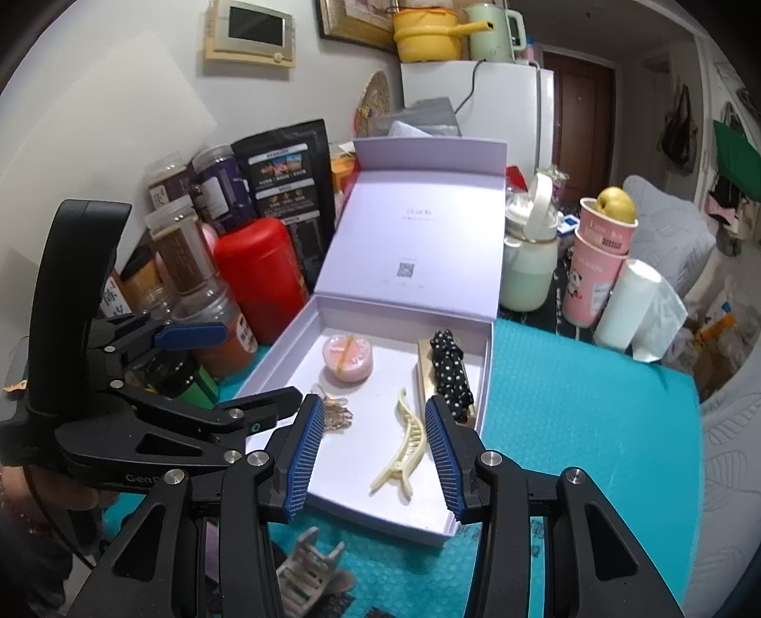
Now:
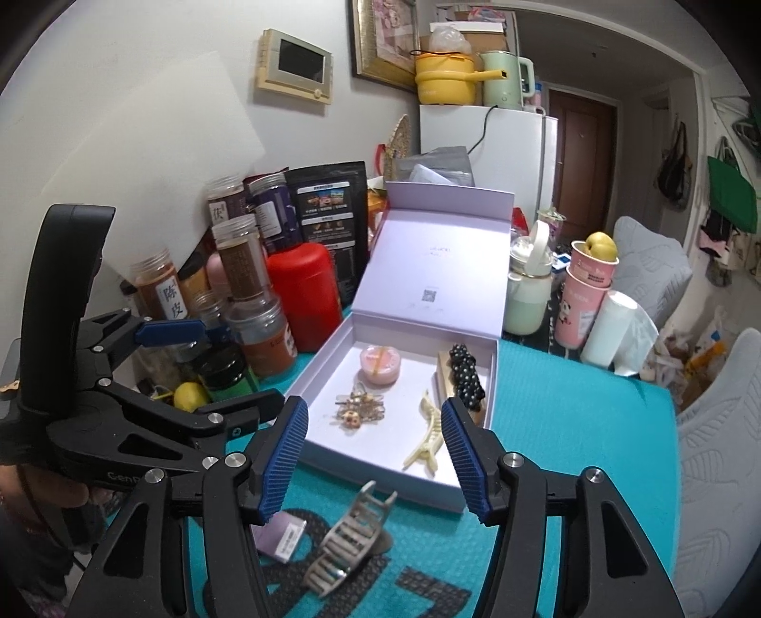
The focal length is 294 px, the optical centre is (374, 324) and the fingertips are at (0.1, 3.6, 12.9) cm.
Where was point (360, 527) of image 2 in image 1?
[305, 576]
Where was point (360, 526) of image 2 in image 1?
[304, 574]
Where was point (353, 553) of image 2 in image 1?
[299, 602]
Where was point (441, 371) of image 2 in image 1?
[420, 366]
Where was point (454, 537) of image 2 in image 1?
[431, 576]
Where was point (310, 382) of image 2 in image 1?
[267, 381]
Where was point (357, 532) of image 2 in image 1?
[302, 580]
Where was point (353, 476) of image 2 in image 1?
[310, 501]
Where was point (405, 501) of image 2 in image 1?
[373, 532]
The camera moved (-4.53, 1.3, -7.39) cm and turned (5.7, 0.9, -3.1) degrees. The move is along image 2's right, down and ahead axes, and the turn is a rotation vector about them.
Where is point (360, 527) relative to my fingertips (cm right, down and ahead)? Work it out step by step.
In image 1: (305, 576)
Lens distortion: too large to triangulate
Depth ≈ 19.2 cm
Right of the camera ≈ -1.1 cm
Down from the camera ≈ 16.1 cm
From the fingertips = (right, down, depth) - fingertips = (-1.1, 16.1, 19.2) - (0.1, 3.6, 12.9) = (-1.2, 12.5, 6.3) cm
Between the fingers? no
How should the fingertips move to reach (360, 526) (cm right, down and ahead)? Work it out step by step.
In image 1: (304, 574)
Lens distortion: too large to triangulate
Depth ≈ 19.3 cm
Right of the camera ≈ -1.1 cm
Down from the camera ≈ 16.0 cm
From the fingertips = (right, down, depth) - fingertips = (-1.1, 16.0, 19.3) - (0.1, 3.6, 12.9) = (-1.2, 12.4, 6.4) cm
Between the fingers? no
